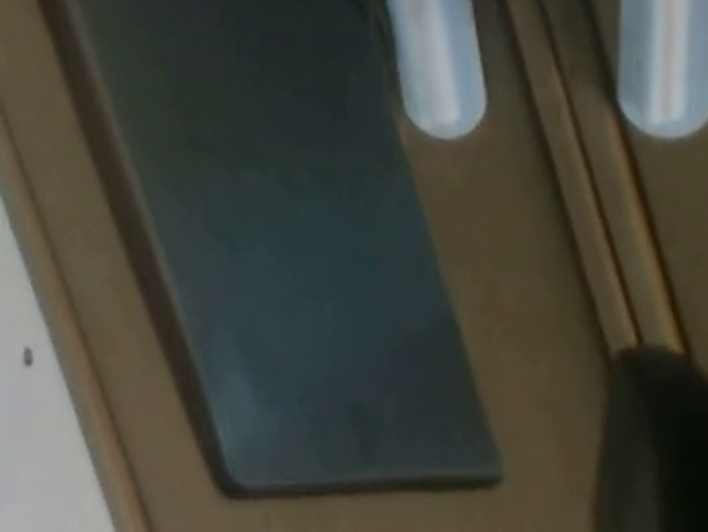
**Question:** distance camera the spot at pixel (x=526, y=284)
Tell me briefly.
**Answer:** That's 23.4cm.

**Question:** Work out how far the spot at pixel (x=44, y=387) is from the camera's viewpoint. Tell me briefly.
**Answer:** Close to 30.5cm.

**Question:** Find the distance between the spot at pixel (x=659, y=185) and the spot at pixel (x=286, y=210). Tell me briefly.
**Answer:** Straight line: 7.8cm.

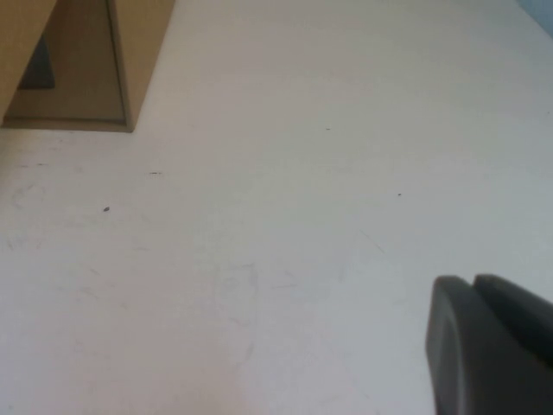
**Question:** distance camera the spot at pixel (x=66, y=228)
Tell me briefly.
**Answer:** That's 32.0cm.

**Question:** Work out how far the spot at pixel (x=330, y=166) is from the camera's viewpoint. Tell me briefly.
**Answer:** Close to 38.1cm.

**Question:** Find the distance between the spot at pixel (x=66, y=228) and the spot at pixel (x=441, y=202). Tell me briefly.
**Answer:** Straight line: 24.3cm.

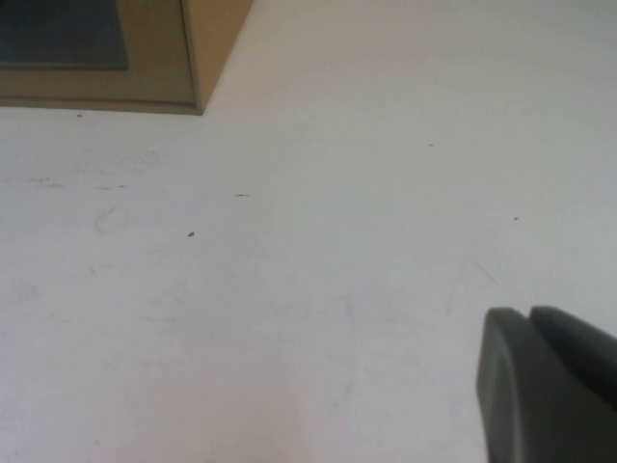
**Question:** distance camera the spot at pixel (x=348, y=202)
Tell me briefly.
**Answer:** That's 36.8cm.

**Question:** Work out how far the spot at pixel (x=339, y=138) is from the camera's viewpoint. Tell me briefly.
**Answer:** Close to 42.6cm.

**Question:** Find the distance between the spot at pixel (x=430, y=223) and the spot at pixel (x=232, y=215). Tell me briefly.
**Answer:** Straight line: 12.1cm.

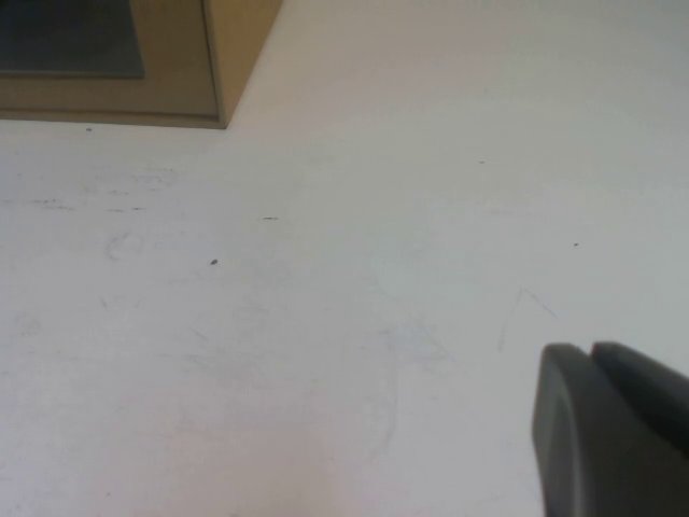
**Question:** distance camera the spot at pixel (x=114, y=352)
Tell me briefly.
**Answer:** That's 30.0cm.

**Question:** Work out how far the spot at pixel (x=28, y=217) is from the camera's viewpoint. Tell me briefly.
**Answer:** Close to 38.1cm.

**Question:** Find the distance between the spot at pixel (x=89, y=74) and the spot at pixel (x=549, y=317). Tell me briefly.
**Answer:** Straight line: 33.1cm.

